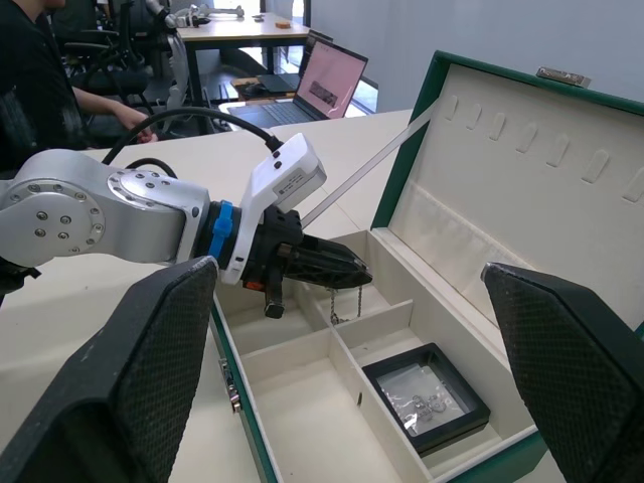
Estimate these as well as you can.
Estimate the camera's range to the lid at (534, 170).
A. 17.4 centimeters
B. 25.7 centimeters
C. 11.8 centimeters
B
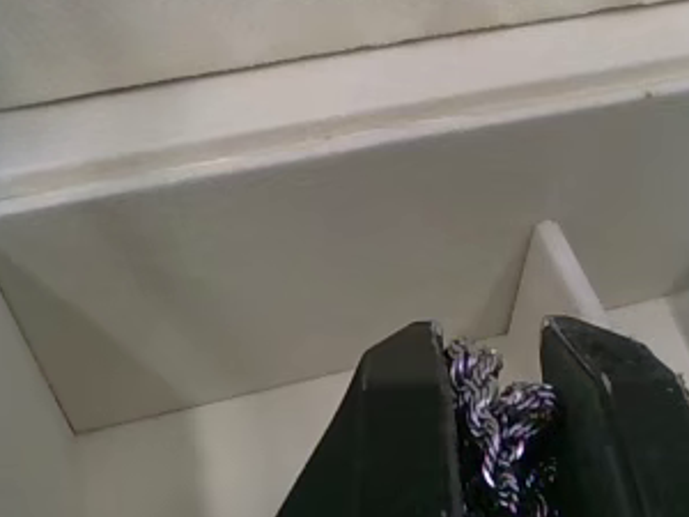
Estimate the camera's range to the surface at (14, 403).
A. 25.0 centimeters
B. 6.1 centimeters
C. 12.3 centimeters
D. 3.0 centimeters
C
